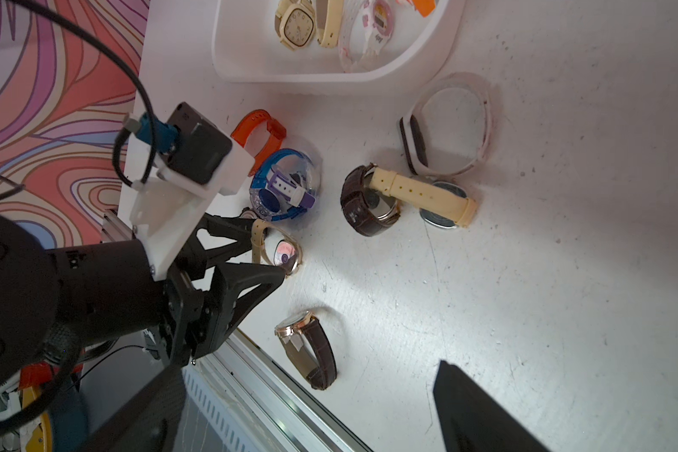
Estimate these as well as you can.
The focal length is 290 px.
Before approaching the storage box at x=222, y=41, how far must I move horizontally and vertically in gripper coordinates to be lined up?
10.8 cm left; 10.8 cm up
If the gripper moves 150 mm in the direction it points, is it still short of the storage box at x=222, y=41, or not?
yep
